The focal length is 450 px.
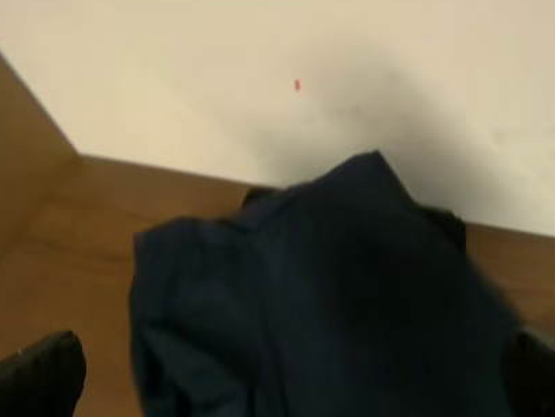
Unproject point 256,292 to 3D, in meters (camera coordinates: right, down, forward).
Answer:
(-0.017, 0.071, 0.378)

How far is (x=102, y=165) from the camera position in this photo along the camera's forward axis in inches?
24.46

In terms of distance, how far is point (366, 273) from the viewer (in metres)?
0.370

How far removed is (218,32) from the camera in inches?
14.73

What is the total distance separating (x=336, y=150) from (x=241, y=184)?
0.500ft

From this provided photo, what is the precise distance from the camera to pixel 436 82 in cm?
34.8

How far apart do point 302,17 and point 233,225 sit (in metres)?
0.194

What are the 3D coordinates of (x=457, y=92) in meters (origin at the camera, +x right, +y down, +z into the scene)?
(0.145, -0.093, 0.349)

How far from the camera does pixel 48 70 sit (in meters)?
0.488

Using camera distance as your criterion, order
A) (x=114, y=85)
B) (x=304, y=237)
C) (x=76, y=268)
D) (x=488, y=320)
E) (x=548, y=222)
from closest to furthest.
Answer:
(x=488, y=320) < (x=304, y=237) < (x=548, y=222) < (x=114, y=85) < (x=76, y=268)

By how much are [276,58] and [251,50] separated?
2.2 cm

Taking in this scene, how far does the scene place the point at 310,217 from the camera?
403mm

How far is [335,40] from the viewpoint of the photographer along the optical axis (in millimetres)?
346

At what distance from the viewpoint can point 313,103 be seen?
16.09 inches

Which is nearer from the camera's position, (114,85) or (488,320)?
(488,320)

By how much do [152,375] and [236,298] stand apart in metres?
0.084

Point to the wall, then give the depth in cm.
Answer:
(470, 58), 32.1 cm

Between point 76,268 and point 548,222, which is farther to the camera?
point 76,268
